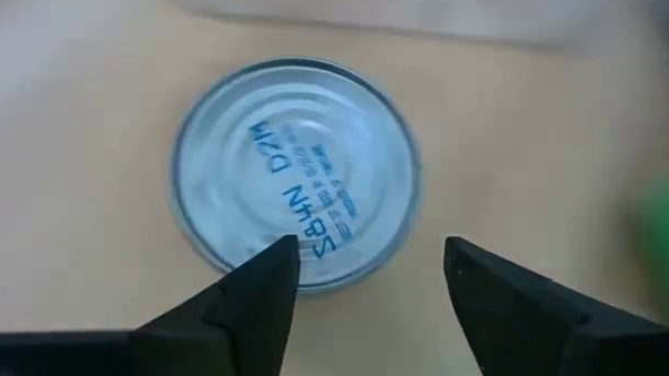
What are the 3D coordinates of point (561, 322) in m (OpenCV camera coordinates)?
(0.038, 0.022, 0.059)

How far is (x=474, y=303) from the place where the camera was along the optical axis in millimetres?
87

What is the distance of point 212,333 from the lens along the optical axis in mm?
55

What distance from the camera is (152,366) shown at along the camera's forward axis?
0.124ft

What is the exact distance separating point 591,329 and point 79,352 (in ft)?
0.224

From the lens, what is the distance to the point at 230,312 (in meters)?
0.063

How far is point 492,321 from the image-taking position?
80mm

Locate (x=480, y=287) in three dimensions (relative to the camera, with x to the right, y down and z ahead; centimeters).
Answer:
(3.4, 2.3, 8.3)

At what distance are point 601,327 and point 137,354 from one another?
0.213 feet

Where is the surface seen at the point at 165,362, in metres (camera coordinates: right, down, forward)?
(-0.019, 0.020, 0.040)

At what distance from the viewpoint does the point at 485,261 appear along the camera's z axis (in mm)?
85

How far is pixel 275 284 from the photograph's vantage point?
0.083 m

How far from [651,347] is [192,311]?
0.220 feet

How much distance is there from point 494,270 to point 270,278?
0.164 feet

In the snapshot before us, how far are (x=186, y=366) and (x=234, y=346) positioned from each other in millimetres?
16

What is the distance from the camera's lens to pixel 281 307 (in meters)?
0.088

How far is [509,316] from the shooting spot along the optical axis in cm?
7.3
